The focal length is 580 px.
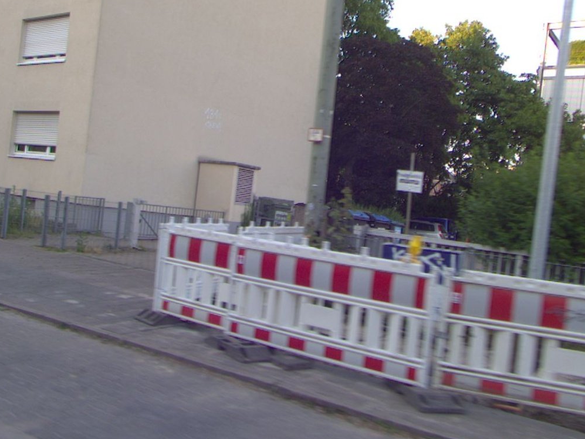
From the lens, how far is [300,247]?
8500mm

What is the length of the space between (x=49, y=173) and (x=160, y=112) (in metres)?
3.72

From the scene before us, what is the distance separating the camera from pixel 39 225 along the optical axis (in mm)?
15167

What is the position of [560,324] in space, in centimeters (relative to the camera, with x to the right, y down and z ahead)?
(211, 80, 458)

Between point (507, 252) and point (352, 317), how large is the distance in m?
2.62

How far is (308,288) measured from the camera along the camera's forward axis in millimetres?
5383

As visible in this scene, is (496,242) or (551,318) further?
(496,242)

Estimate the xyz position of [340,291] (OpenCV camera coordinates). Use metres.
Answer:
(0.43, 0.63, 5.20)

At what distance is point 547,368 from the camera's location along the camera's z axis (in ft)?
23.6

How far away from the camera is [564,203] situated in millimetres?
8609

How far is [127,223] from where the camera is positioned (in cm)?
1572

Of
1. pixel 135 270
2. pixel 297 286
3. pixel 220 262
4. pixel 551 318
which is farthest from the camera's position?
pixel 135 270

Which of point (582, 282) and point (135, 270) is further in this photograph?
point (135, 270)

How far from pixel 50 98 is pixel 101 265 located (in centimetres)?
831

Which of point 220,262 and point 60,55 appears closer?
point 220,262

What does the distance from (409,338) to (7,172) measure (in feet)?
49.8

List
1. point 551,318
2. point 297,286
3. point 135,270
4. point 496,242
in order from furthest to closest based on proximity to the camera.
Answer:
point 135,270 > point 496,242 > point 297,286 > point 551,318

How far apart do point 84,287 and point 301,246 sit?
343 cm

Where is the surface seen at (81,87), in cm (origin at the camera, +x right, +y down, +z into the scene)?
(-593, -356, 1622)

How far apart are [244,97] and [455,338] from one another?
1508 cm

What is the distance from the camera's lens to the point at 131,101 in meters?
17.0

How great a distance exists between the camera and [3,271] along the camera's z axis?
29.6 ft

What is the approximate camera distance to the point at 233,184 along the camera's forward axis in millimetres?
18761
